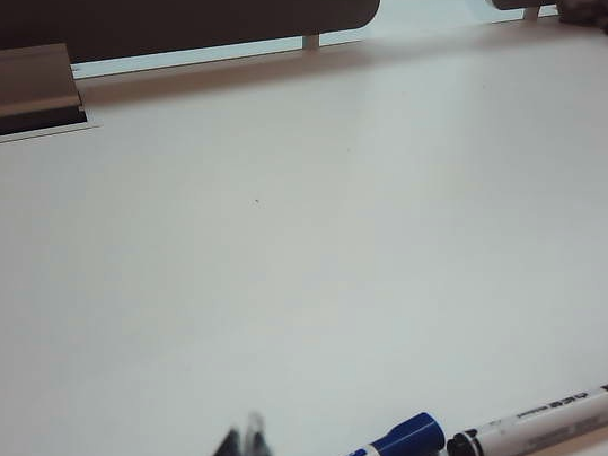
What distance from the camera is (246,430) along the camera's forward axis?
0.233 meters

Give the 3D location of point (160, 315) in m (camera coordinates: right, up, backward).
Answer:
(-0.083, -0.051, -0.294)

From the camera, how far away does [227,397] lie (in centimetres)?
24.8

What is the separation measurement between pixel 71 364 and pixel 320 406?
0.434 ft

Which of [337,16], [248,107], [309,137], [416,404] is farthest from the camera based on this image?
[337,16]

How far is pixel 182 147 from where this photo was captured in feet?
1.568

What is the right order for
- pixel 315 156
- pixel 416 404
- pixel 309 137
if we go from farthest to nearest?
1. pixel 309 137
2. pixel 315 156
3. pixel 416 404

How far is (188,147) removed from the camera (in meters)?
0.478

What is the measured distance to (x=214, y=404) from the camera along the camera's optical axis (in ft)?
0.801

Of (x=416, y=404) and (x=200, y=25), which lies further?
(x=200, y=25)

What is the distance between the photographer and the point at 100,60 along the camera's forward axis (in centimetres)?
61.2

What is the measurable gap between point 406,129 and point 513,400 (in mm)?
317

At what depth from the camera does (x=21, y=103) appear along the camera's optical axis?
1.844ft

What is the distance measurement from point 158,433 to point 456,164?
33.1cm

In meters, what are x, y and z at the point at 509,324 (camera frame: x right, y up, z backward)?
(0.115, -0.054, -0.289)

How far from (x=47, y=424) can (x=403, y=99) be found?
470 mm

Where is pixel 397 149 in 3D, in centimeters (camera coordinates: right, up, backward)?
(8.6, 7.2, -47.3)

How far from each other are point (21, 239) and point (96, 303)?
0.317 feet

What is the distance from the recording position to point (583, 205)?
0.393m

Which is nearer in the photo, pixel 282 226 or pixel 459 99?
pixel 282 226

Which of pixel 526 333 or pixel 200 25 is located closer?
pixel 526 333

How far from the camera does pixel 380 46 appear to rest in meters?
0.741

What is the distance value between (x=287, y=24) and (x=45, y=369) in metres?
0.557
